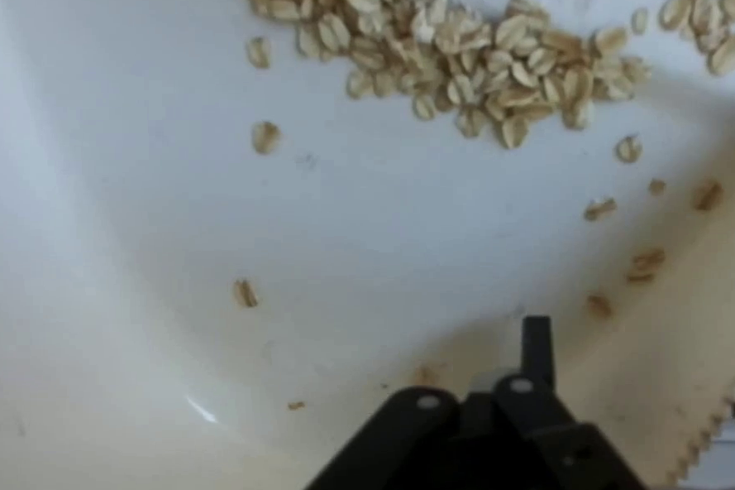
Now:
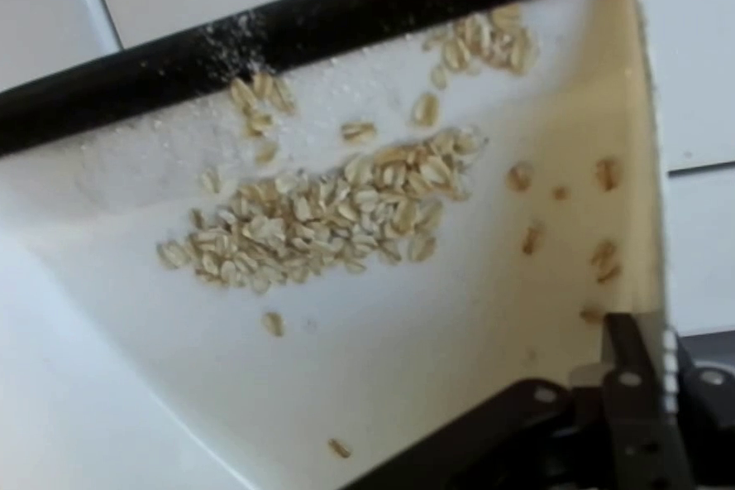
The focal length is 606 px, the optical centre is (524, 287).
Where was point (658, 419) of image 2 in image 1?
on the gripper
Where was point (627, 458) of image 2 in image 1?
on the gripper
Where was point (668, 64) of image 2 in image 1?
out of view
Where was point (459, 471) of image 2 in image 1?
on the gripper
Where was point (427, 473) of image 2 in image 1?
on the gripper
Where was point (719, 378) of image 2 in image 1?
on the gripper
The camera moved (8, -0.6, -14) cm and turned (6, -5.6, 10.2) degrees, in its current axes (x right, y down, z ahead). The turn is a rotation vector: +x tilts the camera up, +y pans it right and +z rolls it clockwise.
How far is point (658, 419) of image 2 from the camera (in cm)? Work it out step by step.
Match in image 1: it moves with the camera, so can't triangulate
Depth by eye: about 10.9 cm
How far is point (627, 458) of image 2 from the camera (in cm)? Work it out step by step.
Match in image 1: it moves with the camera, so can't triangulate
Depth by eye: about 9.4 cm
